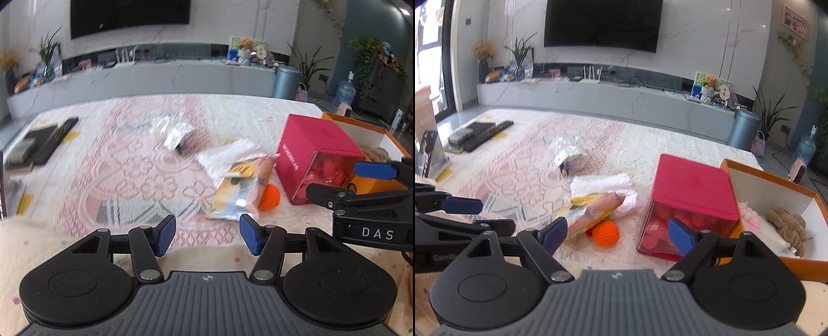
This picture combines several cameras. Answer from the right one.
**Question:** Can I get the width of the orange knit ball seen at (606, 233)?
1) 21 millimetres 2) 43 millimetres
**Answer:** 2

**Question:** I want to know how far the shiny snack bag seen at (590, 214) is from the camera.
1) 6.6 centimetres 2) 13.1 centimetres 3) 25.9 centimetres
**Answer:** 3

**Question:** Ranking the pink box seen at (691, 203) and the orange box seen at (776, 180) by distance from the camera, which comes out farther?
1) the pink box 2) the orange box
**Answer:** 2

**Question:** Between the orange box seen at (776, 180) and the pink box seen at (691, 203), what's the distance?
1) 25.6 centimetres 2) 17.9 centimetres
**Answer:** 1

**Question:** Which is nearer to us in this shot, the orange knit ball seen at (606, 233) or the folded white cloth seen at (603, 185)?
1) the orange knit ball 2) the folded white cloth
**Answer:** 1

